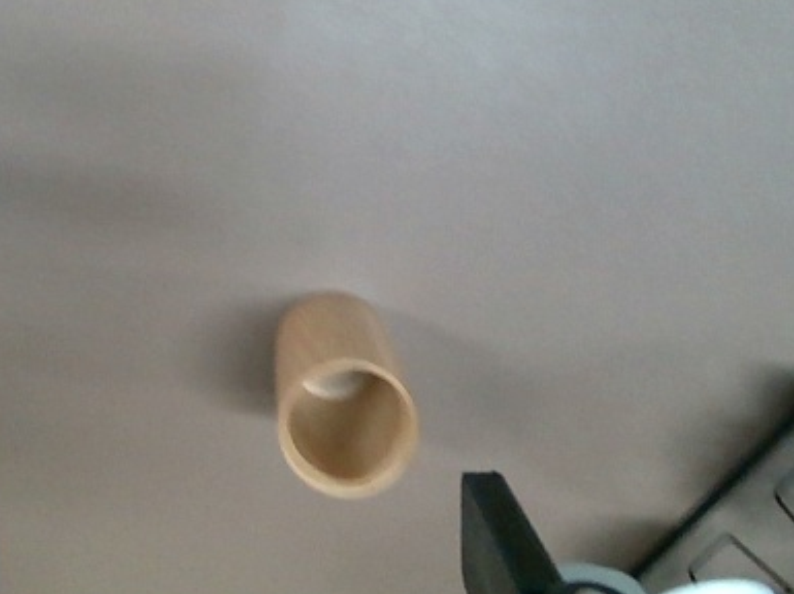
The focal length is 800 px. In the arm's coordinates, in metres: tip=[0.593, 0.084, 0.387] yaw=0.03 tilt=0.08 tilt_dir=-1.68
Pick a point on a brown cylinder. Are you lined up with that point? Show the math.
Brown cylinder: at (345, 401)
Where the gripper would land: (267, 173)
Error right in the picture: about 0.050 m
Error up in the picture: about -0.153 m
Picture right, in the arm's axes = (cos(yaw), sin(yaw)) = (cos(0.03), sin(0.03)) = (1.000, 0.030)
Picture up, in the arm's axes = (-sin(yaw), cos(yaw)) = (-0.030, 1.000)
Move = error right * picture right + error up * picture up = 0.050 * (1.000, 0.030) + (-0.153) * (-0.030, 1.000) = (0.055, -0.151) m
Goal = tip + move = (0.593, 0.084) + (0.055, -0.151) = (0.648, -0.067) m
Length of the move = sqrt(0.055^2 + (-0.151)^2) = 0.161 m
Lined up (within 0.02 m)? 0.161 >= 0.02, so no
